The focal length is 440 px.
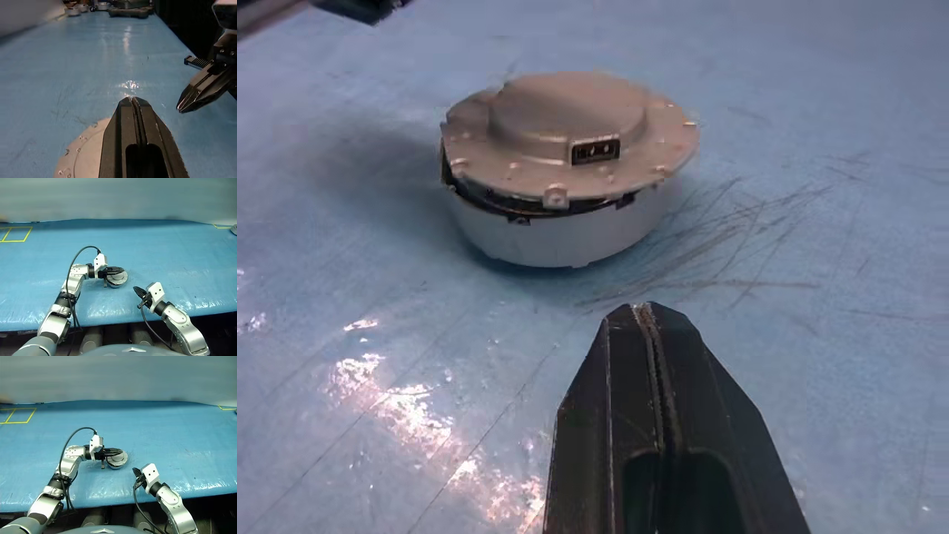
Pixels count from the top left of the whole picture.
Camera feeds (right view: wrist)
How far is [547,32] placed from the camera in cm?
33.2

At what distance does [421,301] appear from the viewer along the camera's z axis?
0.168 meters

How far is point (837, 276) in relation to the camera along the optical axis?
166mm

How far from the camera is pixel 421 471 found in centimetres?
12.8

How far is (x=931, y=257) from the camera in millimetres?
173

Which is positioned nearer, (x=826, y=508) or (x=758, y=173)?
(x=826, y=508)

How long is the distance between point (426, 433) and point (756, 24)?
1.176 ft

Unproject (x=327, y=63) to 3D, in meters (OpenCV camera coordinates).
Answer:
(-0.185, -0.145, 0.307)

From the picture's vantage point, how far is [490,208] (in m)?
0.150

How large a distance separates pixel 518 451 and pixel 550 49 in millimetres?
278

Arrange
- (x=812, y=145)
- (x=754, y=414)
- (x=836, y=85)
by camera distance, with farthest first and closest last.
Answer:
(x=836, y=85), (x=812, y=145), (x=754, y=414)

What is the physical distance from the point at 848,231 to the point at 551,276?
125 mm

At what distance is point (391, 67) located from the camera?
301 mm

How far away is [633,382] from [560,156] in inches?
3.83

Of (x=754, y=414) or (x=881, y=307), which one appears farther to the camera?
(x=881, y=307)

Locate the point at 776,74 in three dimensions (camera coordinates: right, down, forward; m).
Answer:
(0.122, -0.125, 0.280)

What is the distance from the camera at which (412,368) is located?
15.0cm
